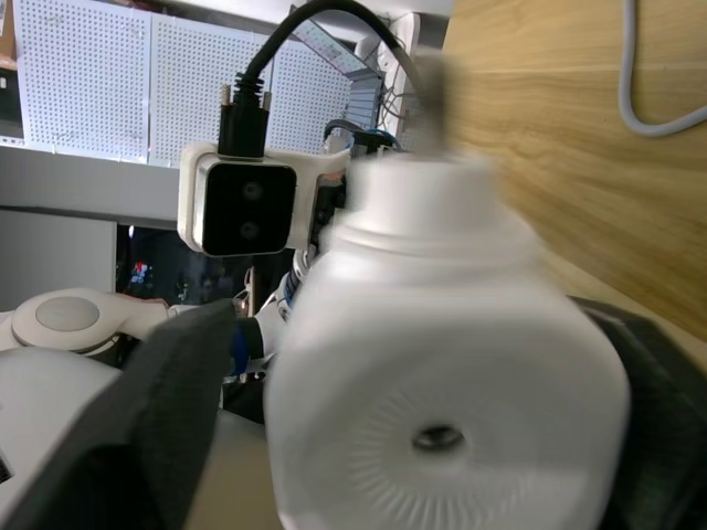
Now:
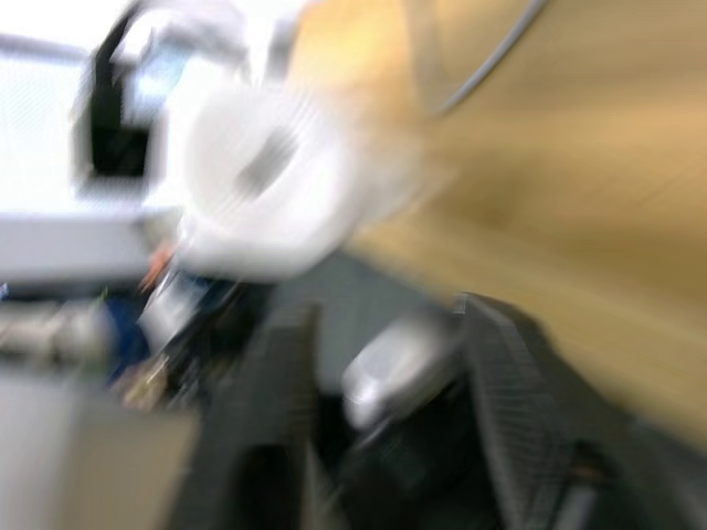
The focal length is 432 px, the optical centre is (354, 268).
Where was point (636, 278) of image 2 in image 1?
out of view
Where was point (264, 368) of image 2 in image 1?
on the gripper
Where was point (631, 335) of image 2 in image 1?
out of view
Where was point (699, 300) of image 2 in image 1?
out of view
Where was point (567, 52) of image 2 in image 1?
out of view
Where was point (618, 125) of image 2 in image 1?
out of view
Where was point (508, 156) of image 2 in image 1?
out of view
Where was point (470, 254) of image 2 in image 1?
hidden
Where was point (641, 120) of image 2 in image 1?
out of view
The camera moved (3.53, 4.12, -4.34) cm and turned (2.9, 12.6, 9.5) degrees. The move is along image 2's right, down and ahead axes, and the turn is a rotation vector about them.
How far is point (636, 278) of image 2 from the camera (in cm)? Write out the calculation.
Same point in image 1: out of view, so can't triangulate
Estimated depth ~ 23.1 cm
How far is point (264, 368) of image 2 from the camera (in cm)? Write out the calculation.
Same point in image 1: it moves with the camera, so can't triangulate
Estimated depth ~ 7.1 cm
